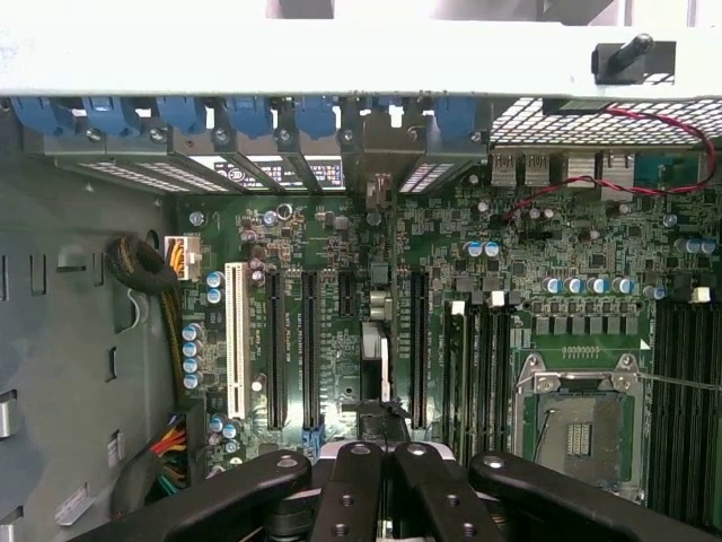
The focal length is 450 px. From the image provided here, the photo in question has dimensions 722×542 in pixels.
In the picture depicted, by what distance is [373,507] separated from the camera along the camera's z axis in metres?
0.082

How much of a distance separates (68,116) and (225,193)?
0.112 metres

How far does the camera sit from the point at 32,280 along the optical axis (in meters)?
0.147

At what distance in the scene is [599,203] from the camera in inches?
9.91

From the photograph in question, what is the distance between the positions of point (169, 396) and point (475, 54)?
0.236 m

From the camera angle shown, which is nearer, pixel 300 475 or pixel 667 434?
pixel 300 475

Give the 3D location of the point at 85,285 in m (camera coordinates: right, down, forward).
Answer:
(-0.110, 0.004, 0.176)

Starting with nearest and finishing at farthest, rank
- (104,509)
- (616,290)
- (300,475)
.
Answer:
(300,475)
(104,509)
(616,290)

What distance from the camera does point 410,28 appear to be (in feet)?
0.328

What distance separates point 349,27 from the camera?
10.0 centimetres

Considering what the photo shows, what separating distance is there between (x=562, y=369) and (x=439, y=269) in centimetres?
9.3

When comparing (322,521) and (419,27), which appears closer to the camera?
(322,521)

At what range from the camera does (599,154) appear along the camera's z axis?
0.222 metres

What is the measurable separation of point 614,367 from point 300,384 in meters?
0.183

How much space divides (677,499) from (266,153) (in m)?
0.302

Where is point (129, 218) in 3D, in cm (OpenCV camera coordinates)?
(-11.0, -2.8, 21.0)

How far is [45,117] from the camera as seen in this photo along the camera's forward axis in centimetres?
13.0

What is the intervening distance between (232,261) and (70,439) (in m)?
0.117

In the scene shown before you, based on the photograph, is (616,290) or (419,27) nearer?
(419,27)

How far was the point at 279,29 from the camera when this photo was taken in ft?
0.326

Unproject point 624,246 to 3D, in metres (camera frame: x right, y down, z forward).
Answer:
(0.152, -0.017, 0.254)

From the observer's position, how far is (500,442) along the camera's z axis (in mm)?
259

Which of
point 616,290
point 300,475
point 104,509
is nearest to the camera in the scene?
point 300,475
